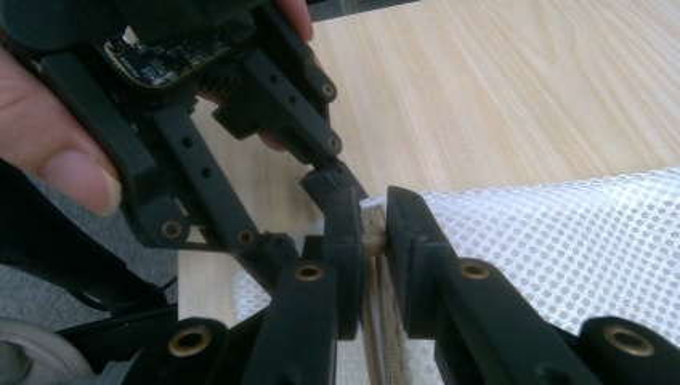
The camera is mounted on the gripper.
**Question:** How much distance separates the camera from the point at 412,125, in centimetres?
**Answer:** About 19.5 centimetres from the camera.

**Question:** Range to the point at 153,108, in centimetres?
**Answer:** The point at 153,108 sits about 10.9 centimetres away.

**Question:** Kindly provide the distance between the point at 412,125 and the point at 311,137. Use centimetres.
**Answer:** Estimated: 7.3 centimetres.

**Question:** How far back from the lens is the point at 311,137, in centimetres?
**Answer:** It's about 14.7 centimetres away.

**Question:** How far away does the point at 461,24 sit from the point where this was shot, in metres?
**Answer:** 0.224 metres, roughly.

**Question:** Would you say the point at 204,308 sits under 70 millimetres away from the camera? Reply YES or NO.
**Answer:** NO

